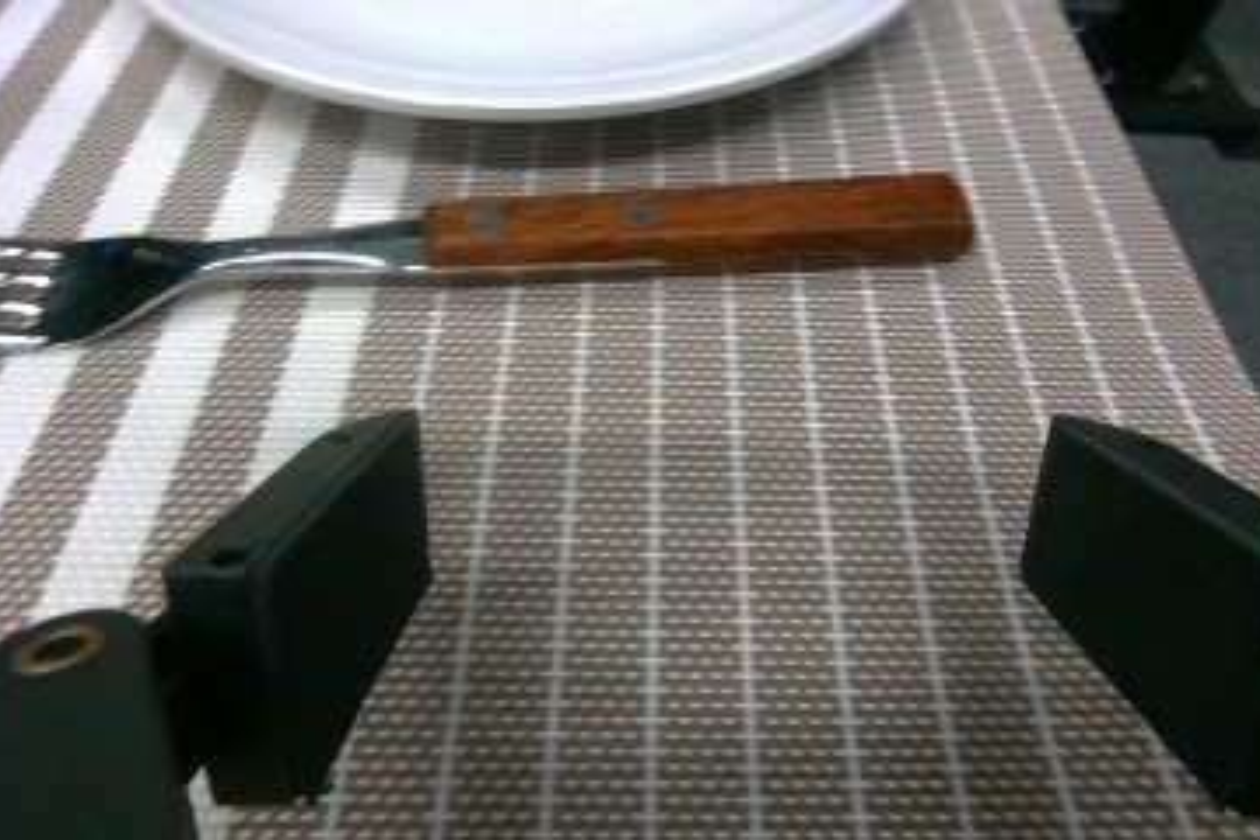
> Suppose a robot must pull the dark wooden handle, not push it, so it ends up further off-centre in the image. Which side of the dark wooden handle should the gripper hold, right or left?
right
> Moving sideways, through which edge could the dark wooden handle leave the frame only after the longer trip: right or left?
left
